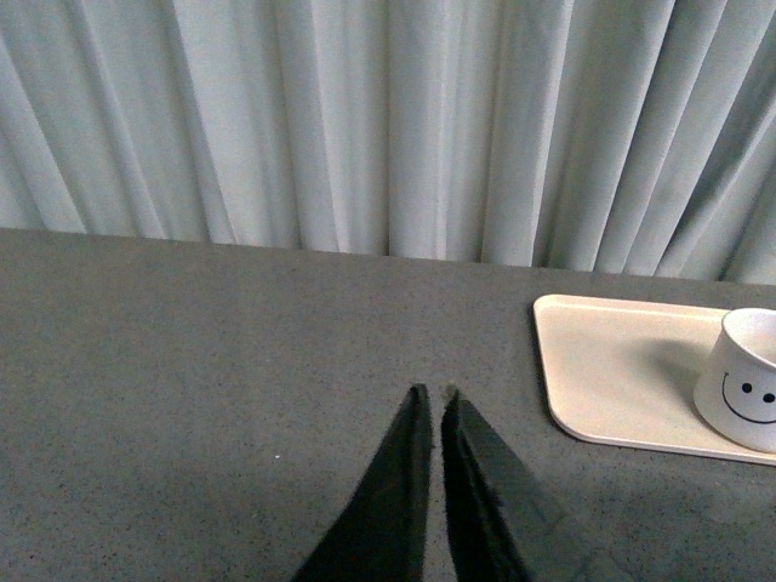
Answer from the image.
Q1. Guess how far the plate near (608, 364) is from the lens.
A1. 19.2 inches

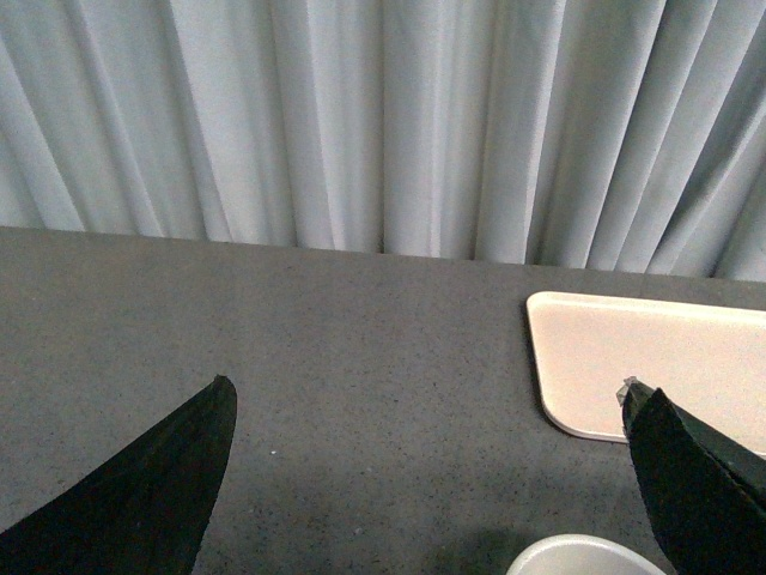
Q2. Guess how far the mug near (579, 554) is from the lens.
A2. 9.8 inches

